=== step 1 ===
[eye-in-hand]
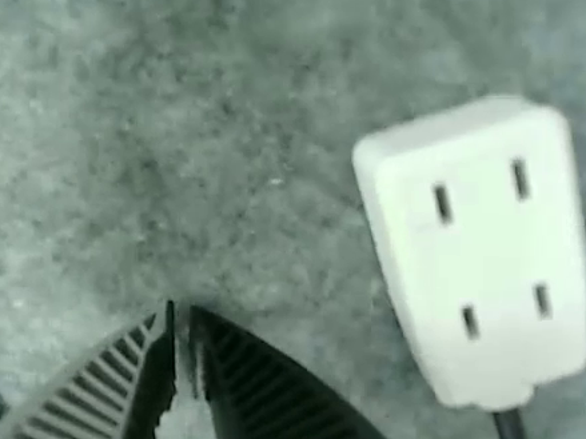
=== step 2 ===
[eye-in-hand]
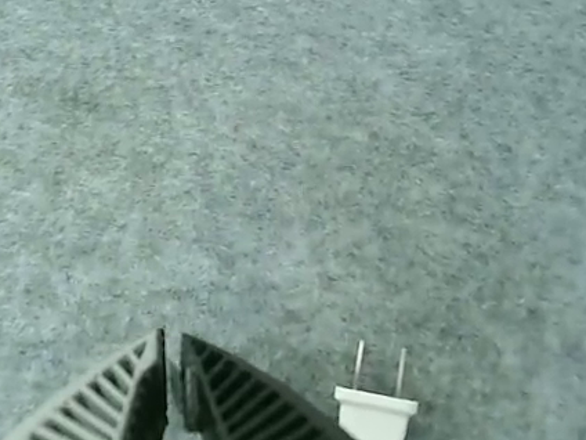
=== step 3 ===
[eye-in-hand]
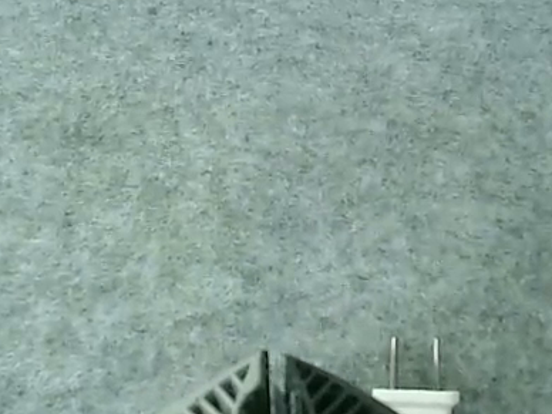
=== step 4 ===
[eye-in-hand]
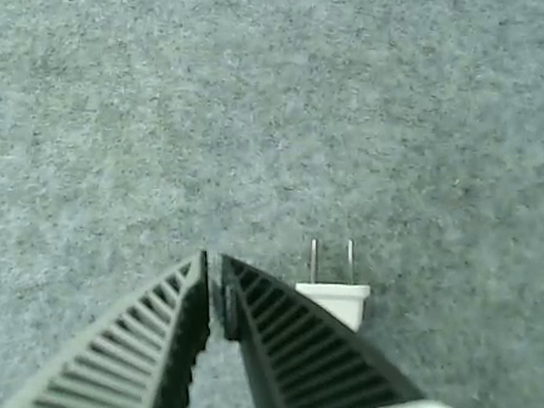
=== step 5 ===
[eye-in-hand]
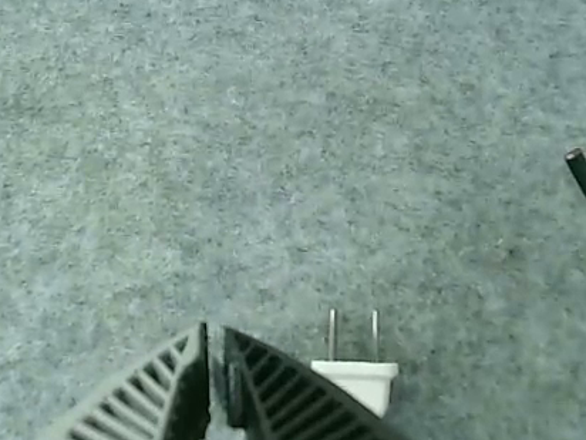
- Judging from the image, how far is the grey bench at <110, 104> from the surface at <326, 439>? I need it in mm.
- 155 millimeters.
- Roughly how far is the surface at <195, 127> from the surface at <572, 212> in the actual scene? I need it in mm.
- 122 millimeters.
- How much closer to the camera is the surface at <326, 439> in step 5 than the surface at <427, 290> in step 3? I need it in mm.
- 96 millimeters.
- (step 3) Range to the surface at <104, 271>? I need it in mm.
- 202 millimeters.
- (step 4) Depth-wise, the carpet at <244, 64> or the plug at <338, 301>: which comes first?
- The plug.
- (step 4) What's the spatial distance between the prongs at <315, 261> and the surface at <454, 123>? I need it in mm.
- 76 millimeters.
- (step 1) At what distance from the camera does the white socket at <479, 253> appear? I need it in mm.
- 93 millimeters.
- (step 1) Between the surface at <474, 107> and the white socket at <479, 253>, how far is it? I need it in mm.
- 23 millimeters.
